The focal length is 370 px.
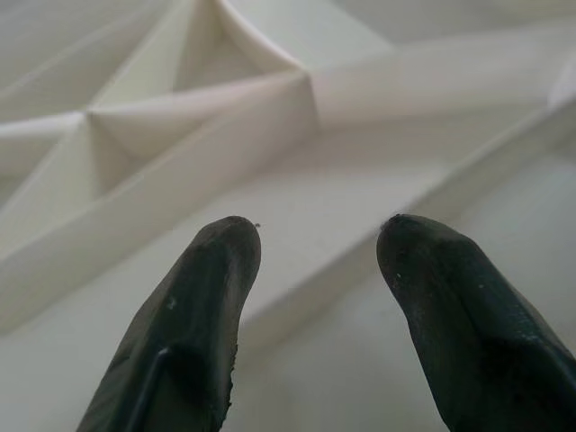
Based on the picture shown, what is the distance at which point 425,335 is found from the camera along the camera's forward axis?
0.08m

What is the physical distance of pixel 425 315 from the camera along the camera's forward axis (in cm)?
7.6

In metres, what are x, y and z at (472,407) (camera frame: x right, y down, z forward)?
(0.030, 0.032, 0.061)

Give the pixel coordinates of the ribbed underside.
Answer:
(297, 107)

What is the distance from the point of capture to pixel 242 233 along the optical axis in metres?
0.09

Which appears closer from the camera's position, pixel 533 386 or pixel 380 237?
pixel 533 386

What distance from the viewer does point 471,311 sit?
0.198 ft

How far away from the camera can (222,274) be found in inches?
2.80

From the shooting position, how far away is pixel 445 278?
0.07m

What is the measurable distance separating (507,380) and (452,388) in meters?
0.01

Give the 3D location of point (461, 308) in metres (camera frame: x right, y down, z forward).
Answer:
(0.029, 0.015, 0.062)

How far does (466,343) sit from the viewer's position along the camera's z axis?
0.06m

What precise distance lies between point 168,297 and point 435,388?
0.05 metres

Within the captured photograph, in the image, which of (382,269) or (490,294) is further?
(382,269)

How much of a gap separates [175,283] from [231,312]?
13 mm

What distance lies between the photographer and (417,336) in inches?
3.19

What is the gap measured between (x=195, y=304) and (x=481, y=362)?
4.7 cm
